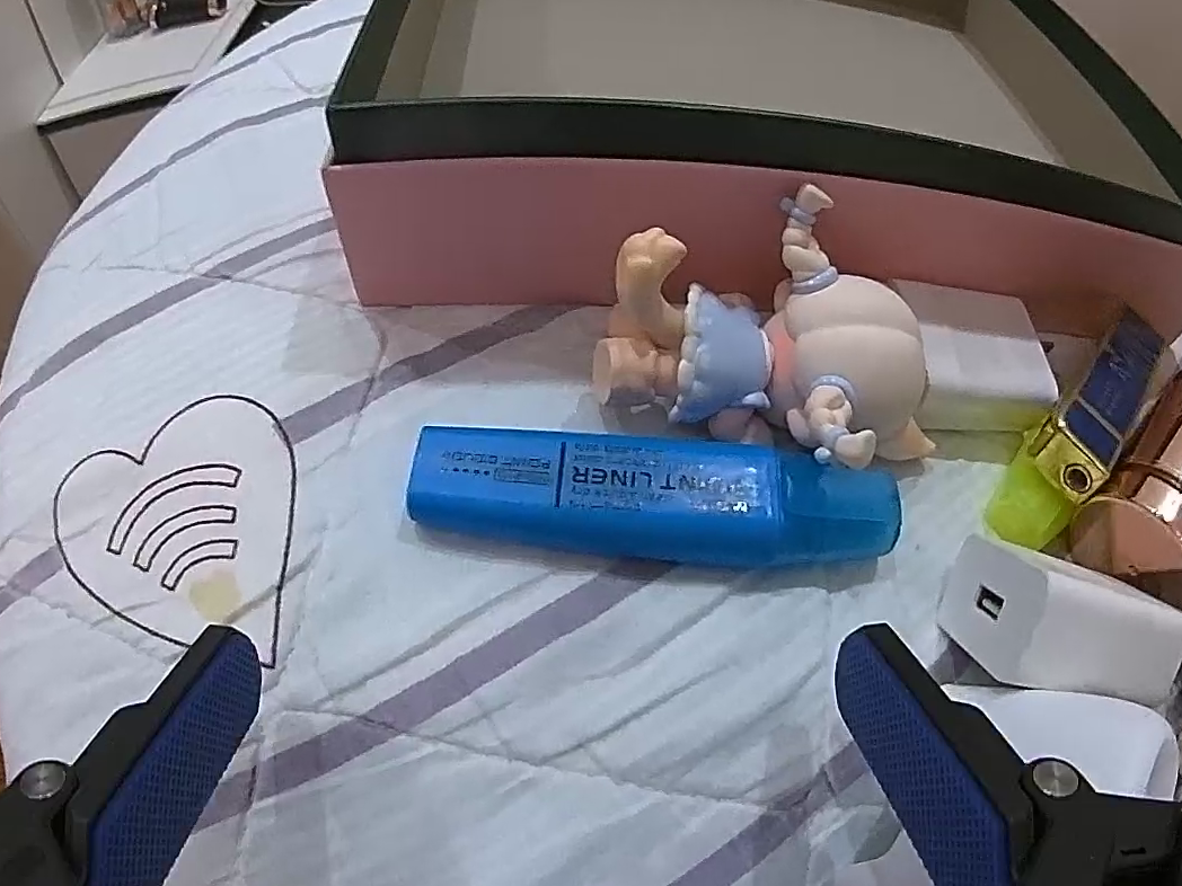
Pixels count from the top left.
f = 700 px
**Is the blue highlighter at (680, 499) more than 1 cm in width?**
yes

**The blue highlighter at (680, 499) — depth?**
135 mm

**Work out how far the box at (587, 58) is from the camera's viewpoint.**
238 mm

